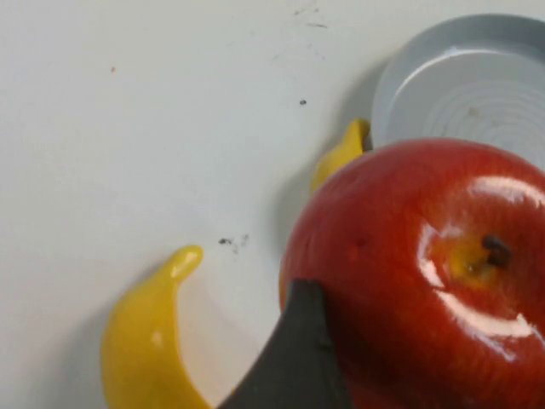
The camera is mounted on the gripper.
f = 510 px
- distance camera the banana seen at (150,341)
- 22.4 cm
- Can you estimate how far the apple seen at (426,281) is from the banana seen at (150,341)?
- 15.3 cm
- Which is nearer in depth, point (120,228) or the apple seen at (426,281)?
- the apple seen at (426,281)
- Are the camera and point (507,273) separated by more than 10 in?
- no
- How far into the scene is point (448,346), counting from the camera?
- 9.7 cm
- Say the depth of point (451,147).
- 12.0 cm
